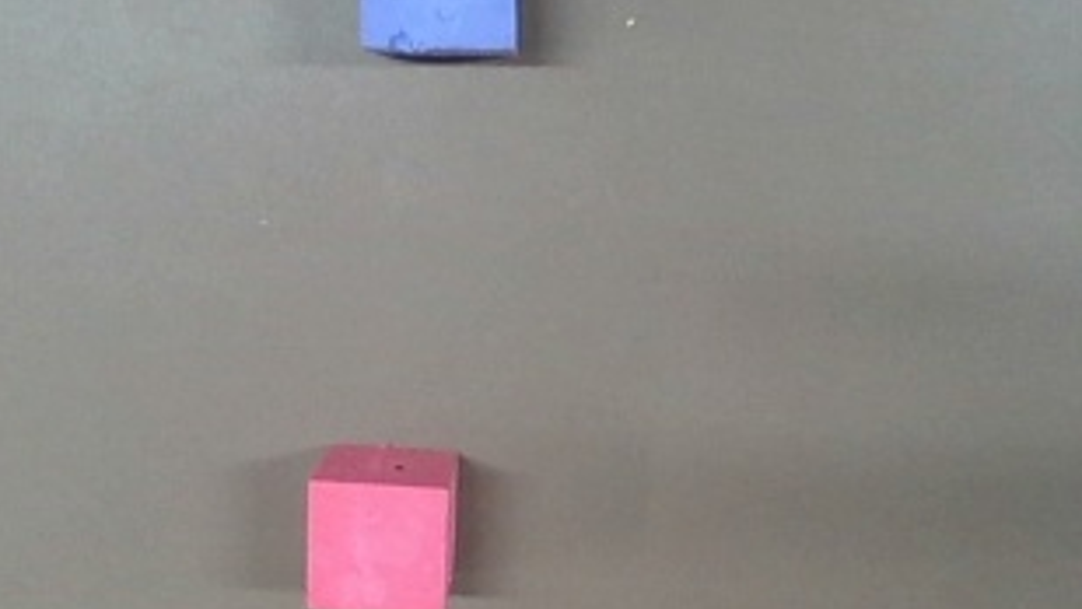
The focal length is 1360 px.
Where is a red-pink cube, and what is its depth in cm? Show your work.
Pixel: (383, 533)
Edges: (304, 528), (458, 536)
Span in pixels = sqrt((458 - 304)^2 + (536 - 528)^2) = 154 px
Actual span ≈ 6.6 cm
Distance from the camera = focal length * actual span / span in pixels = 1360 * 6.6 / 154 = 58.3 cm
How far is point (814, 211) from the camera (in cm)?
60.0
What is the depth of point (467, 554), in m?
0.638
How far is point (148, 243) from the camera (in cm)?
61.4
